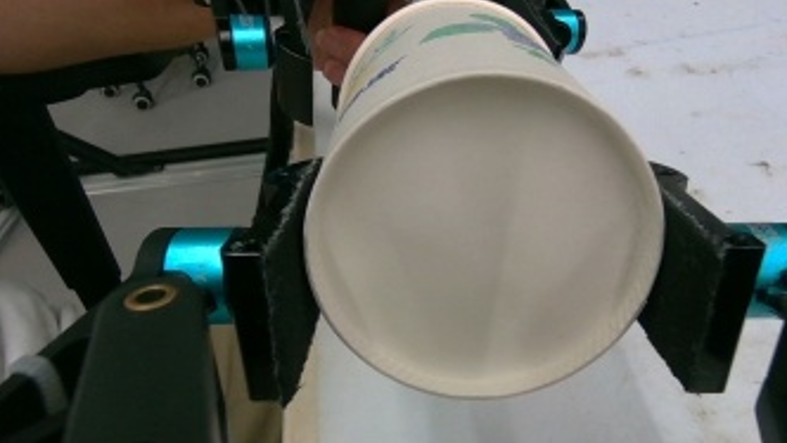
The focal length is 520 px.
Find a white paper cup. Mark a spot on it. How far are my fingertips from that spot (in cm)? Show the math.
Where the fingertips would meet: pixel (469, 254), depth ≈ 11.2 cm
White paper cup: pixel (482, 230), depth ≈ 7.9 cm
Ahead = object depth - fingertip depth = 7.9 - 11.2 = -3.3 cm
Right of the fingertips ≈ -0.1 cm
Down from the fingertips ≈ -0.6 cm
Total distance = √(ahead² + right² + down²) = √((-3.3)² + (-0.1)² + (-0.6)²) = 3.4 cm
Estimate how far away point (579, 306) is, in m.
0.084
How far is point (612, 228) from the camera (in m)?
0.080
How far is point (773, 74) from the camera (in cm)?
36.8
